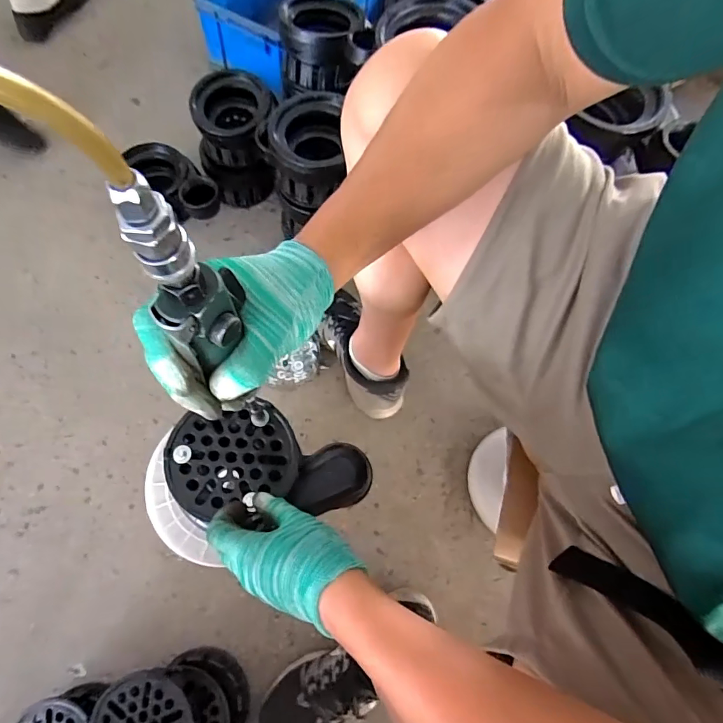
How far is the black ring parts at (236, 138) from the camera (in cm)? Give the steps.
Opposite edges: (236, 70), (232, 207)
Physical span ≈ 27.0 cm
Span in the image = √((236 − 232)² + (207 − 70)²) = 137 px
Focal length ≈ 440 px
Depth = focal length × physical span / span in the image = 440 × 27.0 / 137 = 86.7 cm
